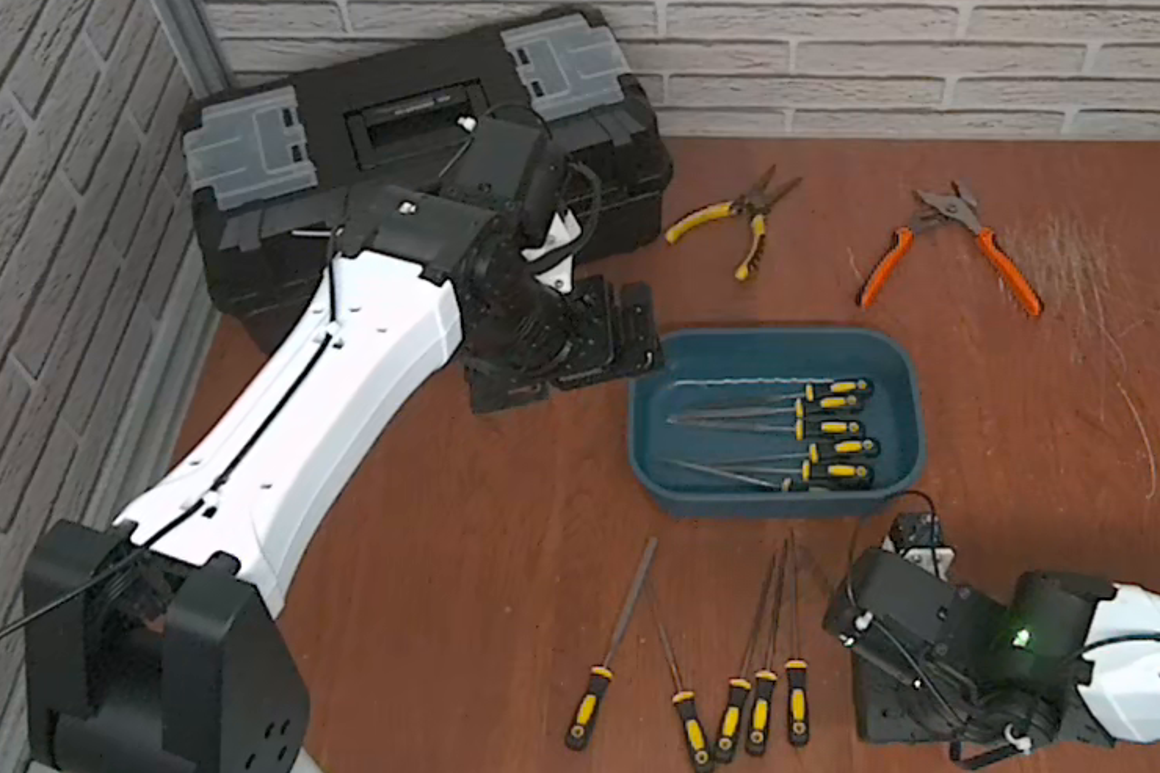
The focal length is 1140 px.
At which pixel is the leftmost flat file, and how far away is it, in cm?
(583, 720), 83.8 cm
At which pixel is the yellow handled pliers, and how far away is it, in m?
(757, 199), 1.173 m
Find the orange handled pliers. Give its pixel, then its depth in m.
(935, 212), 1.163 m
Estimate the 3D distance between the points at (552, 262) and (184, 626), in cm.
34.4
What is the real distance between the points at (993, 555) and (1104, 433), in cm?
16.4
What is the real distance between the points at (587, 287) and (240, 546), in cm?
33.6
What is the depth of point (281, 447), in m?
0.49
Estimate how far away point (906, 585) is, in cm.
65.2
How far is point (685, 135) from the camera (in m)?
1.27
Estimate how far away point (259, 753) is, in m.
0.47
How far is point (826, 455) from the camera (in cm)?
97.9
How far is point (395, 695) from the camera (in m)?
0.86
